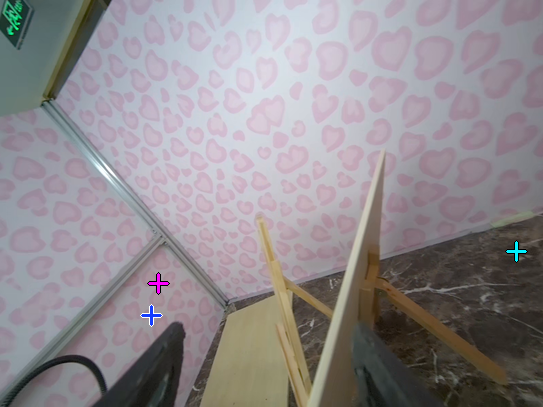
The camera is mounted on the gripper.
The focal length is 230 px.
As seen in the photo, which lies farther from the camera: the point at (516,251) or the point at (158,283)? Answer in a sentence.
The point at (158,283) is deeper.
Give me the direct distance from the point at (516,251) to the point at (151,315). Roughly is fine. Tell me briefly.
About 101 centimetres apart.
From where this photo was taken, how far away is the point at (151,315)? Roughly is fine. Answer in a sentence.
I'd say 78 centimetres.
